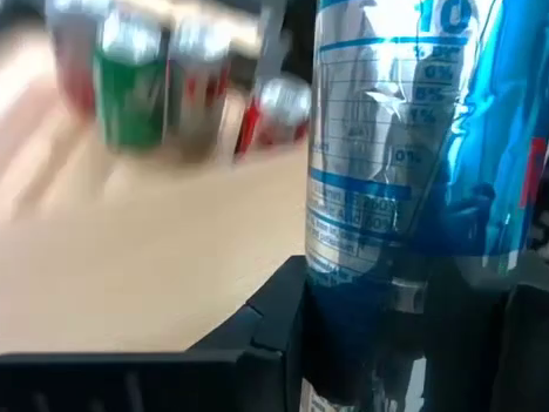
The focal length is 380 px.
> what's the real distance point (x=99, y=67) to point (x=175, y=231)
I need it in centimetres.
I'd say 21.5 cm.
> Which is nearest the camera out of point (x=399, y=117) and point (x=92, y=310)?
The closer one is point (x=399, y=117).
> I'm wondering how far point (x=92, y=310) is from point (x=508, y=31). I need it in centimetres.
Estimated: 19.9 cm.
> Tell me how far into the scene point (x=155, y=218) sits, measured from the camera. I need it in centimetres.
Roughly 23.0 cm.
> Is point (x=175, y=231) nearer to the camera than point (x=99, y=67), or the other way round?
The closer one is point (x=175, y=231).
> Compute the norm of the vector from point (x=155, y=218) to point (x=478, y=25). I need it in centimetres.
Around 20.1 cm.
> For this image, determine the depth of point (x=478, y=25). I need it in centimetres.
Around 6.1 cm.
